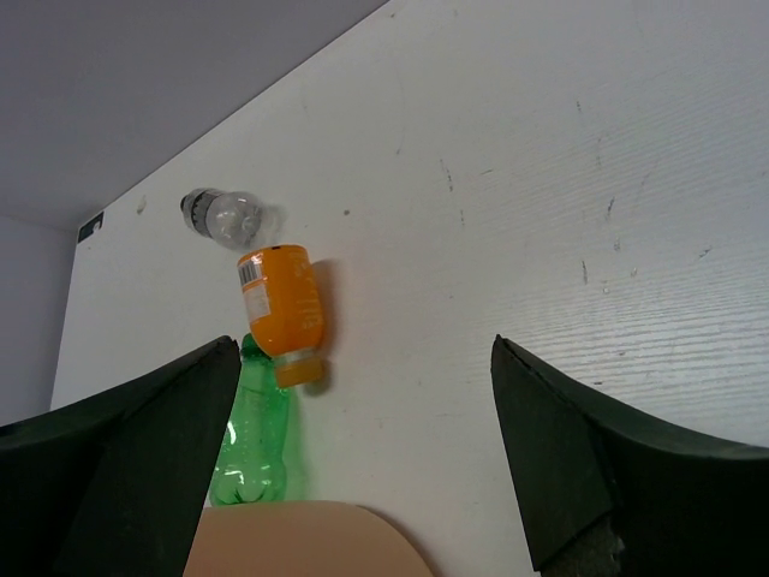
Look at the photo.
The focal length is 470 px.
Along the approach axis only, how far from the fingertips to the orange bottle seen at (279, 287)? ~17.1 cm
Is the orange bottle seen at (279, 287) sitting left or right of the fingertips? left
